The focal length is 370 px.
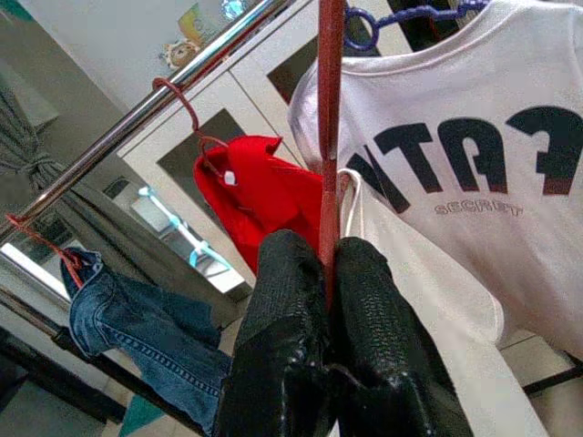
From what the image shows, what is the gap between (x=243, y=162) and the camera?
37.4 centimetres

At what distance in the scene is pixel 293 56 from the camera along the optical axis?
2.628ft

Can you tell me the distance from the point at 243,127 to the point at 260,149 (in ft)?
1.79

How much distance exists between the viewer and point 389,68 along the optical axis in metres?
0.35

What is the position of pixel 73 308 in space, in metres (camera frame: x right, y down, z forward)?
(-0.254, 0.110, 0.422)

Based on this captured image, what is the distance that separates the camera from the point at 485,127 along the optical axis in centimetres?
34.1

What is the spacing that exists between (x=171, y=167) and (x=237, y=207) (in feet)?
1.73

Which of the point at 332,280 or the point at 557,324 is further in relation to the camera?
the point at 557,324

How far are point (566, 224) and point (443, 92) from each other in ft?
0.59

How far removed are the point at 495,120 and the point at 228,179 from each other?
0.946 feet

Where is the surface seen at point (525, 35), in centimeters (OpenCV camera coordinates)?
(17.3, -13.3, 27.0)

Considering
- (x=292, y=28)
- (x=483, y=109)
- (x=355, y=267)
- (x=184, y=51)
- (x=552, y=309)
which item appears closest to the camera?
(x=355, y=267)

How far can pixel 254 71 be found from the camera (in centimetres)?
81.7

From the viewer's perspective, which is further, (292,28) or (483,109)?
(292,28)

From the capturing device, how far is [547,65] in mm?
275

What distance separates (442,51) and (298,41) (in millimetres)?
542

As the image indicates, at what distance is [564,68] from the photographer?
27.1 centimetres

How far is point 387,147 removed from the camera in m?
0.43

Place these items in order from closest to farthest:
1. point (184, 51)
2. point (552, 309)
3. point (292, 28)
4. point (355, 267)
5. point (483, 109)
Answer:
point (355, 267)
point (483, 109)
point (552, 309)
point (292, 28)
point (184, 51)

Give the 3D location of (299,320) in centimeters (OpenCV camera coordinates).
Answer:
(0.1, 1.8, 6.0)

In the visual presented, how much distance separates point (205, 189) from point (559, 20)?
15.35 inches

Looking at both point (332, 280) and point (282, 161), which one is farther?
point (282, 161)

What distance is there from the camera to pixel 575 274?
1.301 ft
